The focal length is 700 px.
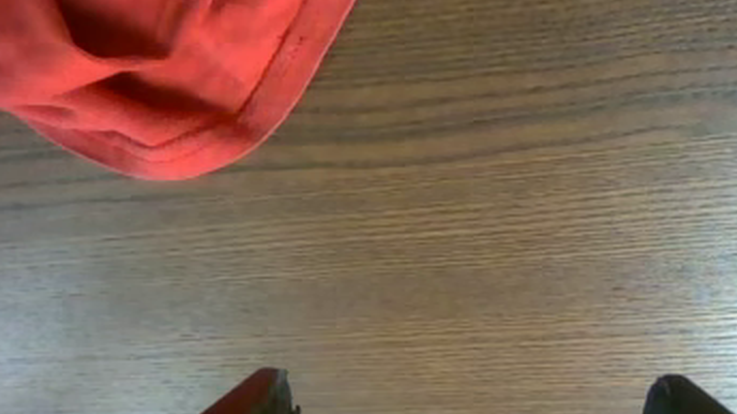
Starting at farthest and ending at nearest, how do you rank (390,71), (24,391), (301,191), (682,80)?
(24,391) > (301,191) > (390,71) > (682,80)

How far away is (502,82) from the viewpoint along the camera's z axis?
22.3cm

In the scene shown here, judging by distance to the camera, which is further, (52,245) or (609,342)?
(52,245)

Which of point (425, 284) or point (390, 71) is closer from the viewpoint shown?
point (390, 71)

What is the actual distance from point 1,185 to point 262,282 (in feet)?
0.359

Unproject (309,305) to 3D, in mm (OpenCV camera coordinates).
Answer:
(-21, 37, 276)

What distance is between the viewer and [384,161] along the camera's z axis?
24.5cm

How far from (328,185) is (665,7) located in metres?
0.129

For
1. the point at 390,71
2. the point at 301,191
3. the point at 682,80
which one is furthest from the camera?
the point at 301,191

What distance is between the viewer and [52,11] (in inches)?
9.02

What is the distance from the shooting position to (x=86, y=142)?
0.267 metres

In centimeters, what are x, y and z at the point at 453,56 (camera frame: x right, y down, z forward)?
(2.8, -4.9, 22.4)

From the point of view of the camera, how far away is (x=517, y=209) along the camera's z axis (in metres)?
0.238

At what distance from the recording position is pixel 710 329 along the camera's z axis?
0.237 meters

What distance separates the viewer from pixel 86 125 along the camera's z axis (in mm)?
256

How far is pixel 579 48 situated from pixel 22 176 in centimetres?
21.6

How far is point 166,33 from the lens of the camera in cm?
23.6

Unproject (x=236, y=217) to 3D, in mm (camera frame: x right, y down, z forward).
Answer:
(-48, 3, 269)

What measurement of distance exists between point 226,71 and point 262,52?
1.4cm

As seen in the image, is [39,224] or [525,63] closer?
[525,63]

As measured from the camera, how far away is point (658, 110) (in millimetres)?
213

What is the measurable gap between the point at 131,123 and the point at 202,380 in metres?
0.114

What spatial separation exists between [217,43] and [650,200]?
15.4 cm
